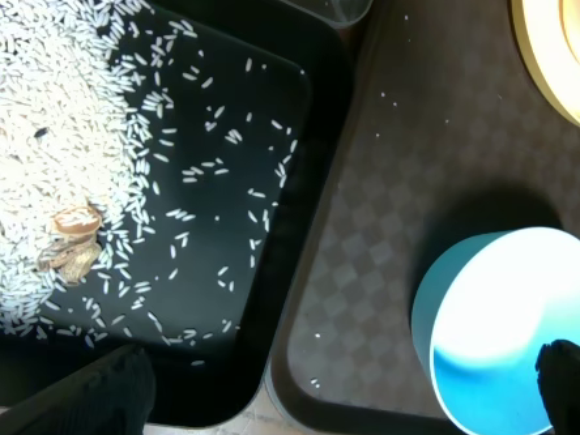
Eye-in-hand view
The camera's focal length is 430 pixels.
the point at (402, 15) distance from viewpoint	9 inches
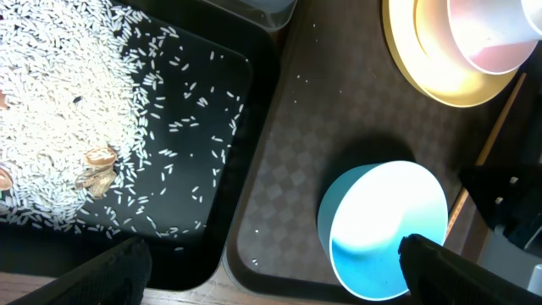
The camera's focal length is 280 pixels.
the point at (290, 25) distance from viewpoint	9 inches
